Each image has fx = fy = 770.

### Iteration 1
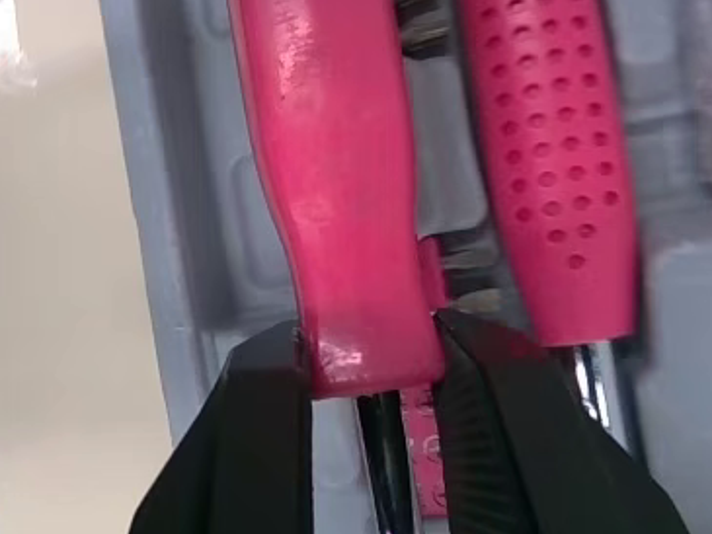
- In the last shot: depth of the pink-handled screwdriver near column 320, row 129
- 8.9 cm.
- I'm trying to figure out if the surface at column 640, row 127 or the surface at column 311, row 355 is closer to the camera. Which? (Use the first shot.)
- The surface at column 311, row 355.

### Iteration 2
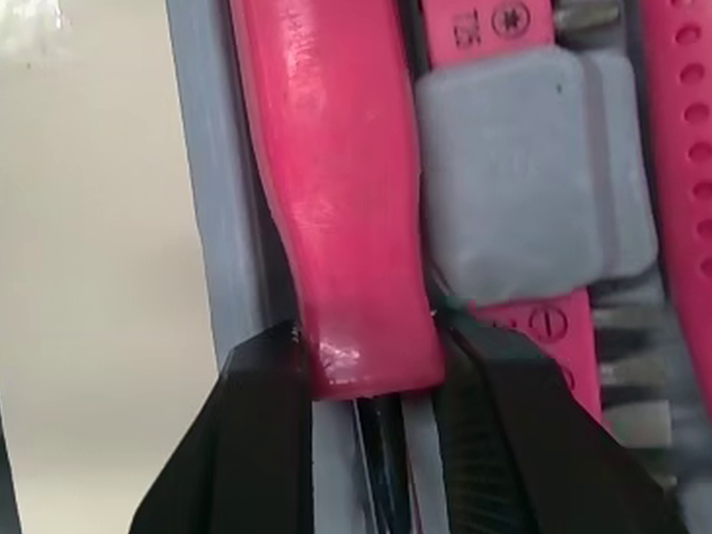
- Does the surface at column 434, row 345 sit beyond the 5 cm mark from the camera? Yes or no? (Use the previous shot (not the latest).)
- Yes.
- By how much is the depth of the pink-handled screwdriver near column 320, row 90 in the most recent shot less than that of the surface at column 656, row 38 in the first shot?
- 3.5 cm.
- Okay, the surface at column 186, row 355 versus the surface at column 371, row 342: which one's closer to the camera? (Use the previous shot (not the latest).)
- The surface at column 371, row 342.
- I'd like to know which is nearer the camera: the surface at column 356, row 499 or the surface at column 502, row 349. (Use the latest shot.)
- The surface at column 502, row 349.
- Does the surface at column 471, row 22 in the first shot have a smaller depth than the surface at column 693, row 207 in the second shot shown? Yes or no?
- No.
